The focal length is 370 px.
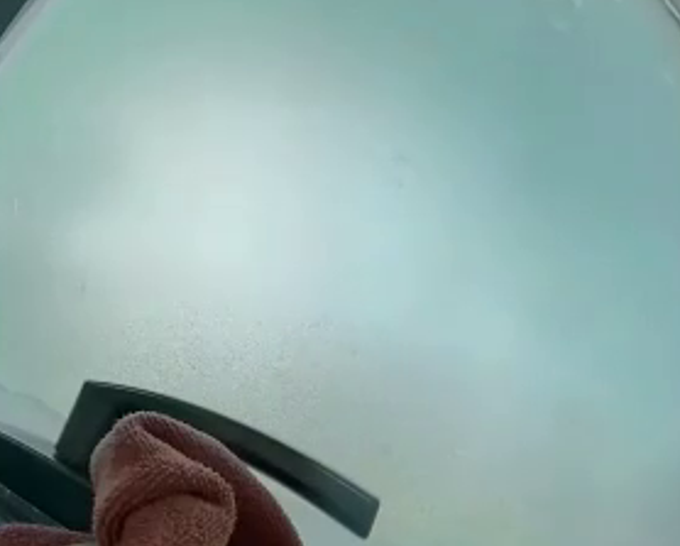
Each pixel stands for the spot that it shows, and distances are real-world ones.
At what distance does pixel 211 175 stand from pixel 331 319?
0.110 meters

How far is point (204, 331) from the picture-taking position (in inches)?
6.64

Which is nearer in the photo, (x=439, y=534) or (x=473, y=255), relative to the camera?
(x=439, y=534)

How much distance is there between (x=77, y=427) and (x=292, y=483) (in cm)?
9.0

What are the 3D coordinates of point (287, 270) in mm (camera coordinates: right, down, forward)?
(-25, -2, 185)

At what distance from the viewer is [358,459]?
15.0cm

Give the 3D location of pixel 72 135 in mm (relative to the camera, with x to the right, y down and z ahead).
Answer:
(-187, -118, 233)

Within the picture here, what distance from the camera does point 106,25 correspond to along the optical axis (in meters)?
0.303

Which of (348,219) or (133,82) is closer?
(348,219)

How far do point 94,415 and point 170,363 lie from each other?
0.050 metres

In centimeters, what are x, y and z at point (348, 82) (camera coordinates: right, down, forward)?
(1.2, -12.0, 24.5)

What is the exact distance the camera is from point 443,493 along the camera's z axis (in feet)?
0.482

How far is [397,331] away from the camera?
175 millimetres

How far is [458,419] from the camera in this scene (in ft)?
0.526

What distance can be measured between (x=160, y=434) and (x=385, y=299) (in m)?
0.122

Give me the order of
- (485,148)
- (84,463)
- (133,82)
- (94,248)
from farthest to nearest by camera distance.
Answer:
(133,82), (485,148), (94,248), (84,463)

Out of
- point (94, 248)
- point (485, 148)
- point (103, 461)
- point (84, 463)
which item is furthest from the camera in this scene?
point (485, 148)

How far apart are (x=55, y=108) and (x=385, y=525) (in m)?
0.372

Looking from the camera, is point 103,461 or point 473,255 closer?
point 103,461

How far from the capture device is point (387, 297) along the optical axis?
0.182m

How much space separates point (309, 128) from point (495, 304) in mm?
136

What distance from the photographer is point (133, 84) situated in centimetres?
25.4

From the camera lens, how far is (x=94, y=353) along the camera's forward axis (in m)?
0.159
